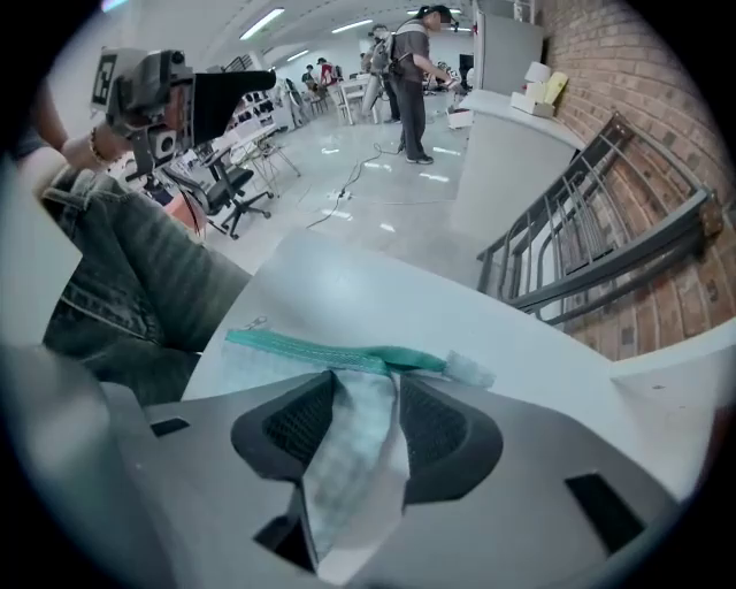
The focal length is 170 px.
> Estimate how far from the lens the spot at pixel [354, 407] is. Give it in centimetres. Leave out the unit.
8.9
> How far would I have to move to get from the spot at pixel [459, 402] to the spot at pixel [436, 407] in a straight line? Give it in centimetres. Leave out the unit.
1.1
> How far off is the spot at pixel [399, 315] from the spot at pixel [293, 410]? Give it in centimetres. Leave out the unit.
9.1
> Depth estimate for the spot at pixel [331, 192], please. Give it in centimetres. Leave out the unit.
136.8
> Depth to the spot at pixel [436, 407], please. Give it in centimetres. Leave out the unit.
7.0
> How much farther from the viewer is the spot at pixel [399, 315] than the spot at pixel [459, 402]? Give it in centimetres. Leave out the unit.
6.2
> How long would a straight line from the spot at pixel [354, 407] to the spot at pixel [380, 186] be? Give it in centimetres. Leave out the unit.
155.8
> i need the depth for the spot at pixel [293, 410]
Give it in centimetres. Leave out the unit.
6.6
